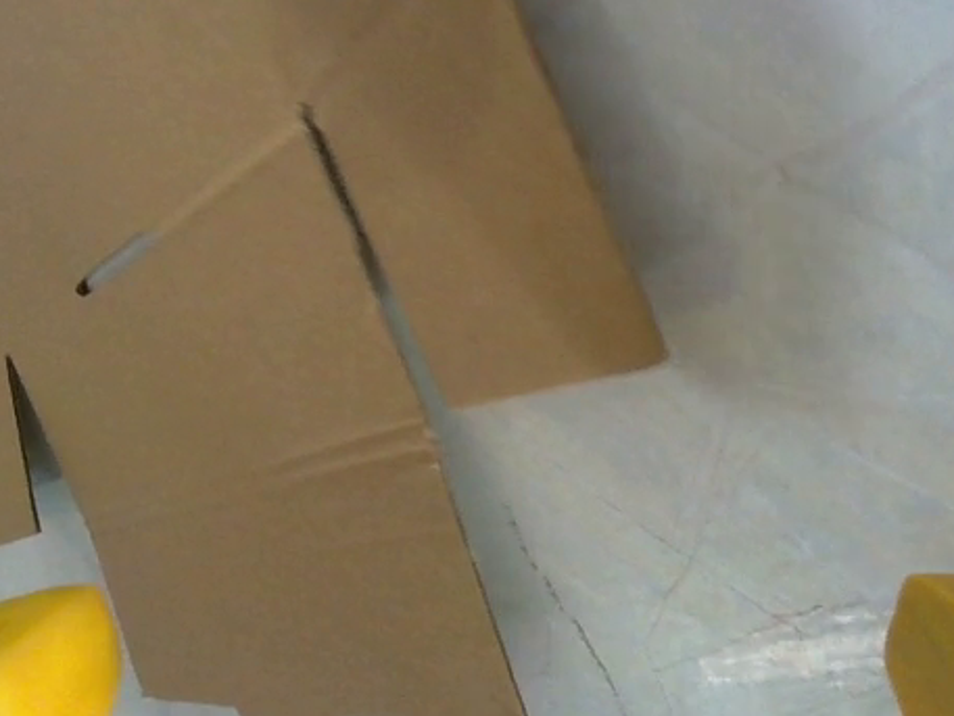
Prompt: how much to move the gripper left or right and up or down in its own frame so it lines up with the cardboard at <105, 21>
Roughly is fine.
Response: Left by 7 centimetres, up by 5 centimetres

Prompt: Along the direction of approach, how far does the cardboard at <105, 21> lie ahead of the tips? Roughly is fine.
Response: 9 centimetres

